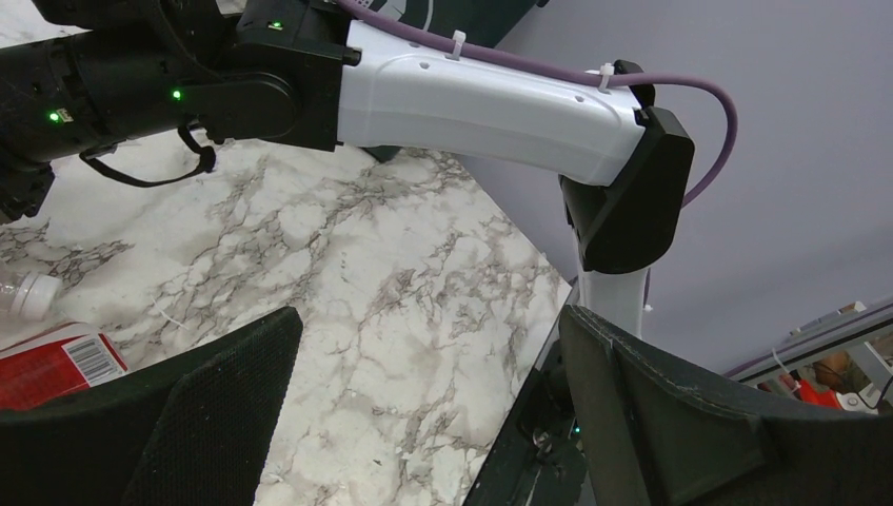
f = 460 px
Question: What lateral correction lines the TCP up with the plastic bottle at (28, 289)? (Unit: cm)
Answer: 25.8 left

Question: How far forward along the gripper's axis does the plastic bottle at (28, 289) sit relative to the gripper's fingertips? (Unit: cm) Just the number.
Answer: 8.9

